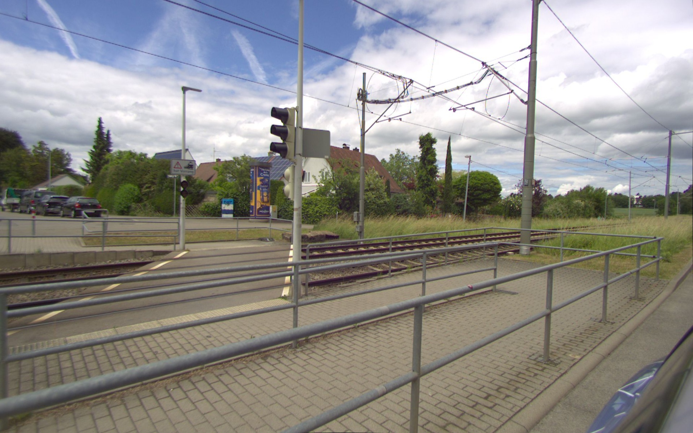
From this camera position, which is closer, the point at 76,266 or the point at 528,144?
the point at 76,266

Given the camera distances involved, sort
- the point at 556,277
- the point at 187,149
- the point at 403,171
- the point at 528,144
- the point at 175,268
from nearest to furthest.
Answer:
the point at 556,277 → the point at 175,268 → the point at 528,144 → the point at 403,171 → the point at 187,149

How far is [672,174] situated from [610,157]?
5.23m

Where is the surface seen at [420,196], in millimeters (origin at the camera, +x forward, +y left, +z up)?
(33425, -7308, 1424)

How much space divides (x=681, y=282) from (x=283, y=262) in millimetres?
9156

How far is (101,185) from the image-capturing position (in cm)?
3106

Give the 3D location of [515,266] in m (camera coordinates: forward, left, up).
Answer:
(9.23, -4.47, -1.34)

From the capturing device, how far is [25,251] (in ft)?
31.9

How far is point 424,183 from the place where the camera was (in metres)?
35.8

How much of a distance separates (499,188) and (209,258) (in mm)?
37257

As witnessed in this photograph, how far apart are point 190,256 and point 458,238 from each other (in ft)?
48.7

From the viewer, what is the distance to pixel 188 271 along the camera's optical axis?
28.4ft

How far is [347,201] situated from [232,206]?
8670mm

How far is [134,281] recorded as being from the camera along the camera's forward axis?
295 inches

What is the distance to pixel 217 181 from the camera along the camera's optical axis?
43.6m

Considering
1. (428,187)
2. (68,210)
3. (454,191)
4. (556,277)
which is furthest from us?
(454,191)

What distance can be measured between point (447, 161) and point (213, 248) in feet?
102

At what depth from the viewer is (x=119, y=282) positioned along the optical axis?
289 inches

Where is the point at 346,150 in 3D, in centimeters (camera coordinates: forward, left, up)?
(4504, -55, 749)

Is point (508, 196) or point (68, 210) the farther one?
point (508, 196)

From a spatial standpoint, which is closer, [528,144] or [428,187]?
[528,144]

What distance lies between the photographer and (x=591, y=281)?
7.59 metres

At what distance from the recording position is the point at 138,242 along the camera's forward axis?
1308 cm
